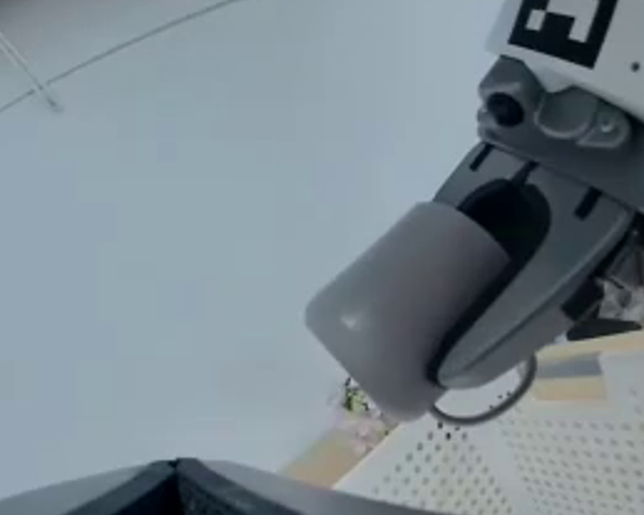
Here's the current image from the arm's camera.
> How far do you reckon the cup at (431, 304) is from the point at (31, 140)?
~114.8 cm.
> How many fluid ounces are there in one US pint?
There are 16 US fluid ounces in one US pint.
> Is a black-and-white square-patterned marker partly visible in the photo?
Yes, part of such a marker is visible in the upper right corner.
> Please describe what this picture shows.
A grey mechanical gripper at the right holds a smooth grey cup-like object near a perforated white basket, against a large pale surface, with part of another gripper at the bottom edge.
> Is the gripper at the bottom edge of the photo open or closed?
It appears to be closed.
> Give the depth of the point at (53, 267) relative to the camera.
~77.5 cm.
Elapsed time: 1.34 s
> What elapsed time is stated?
The stated elapsed time is 1.34 s.
